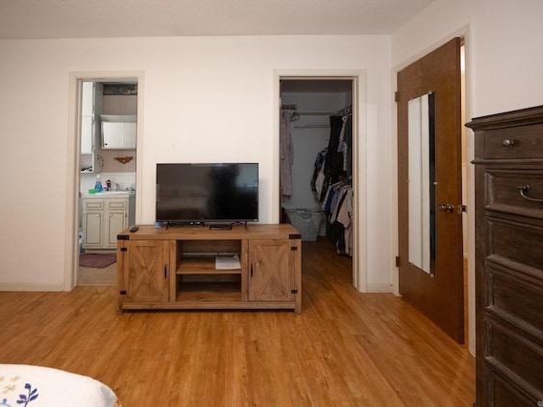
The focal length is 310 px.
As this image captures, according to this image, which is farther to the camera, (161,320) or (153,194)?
(153,194)

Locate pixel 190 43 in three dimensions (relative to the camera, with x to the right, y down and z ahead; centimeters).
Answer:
(-77, -151, 286)

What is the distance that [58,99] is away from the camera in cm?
286

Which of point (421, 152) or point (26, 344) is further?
point (421, 152)

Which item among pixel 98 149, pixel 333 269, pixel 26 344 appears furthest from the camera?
pixel 98 149

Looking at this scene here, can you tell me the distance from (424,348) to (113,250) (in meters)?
3.99

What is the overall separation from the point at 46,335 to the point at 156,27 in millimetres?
2582

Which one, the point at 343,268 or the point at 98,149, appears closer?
the point at 343,268

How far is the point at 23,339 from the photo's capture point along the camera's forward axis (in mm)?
1970

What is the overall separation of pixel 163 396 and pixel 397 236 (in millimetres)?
2268

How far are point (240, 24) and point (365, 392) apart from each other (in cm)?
283

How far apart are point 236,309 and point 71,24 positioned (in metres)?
2.81

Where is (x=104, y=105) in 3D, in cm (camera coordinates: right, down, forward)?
(-260, -153, 468)

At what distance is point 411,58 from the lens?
256cm

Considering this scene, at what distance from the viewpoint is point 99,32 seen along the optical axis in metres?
2.75

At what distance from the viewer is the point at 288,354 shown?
6.09 feet

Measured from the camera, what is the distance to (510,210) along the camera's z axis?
1.08 metres

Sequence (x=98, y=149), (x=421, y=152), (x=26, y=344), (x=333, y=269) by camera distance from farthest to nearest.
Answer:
1. (x=98, y=149)
2. (x=333, y=269)
3. (x=421, y=152)
4. (x=26, y=344)

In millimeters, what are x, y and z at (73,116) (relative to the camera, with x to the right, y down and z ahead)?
(-1898, -829, 2861)

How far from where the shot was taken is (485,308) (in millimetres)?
1198

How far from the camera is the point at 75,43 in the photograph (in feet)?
9.38

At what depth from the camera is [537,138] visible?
99 centimetres

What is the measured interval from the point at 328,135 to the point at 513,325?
15.1ft
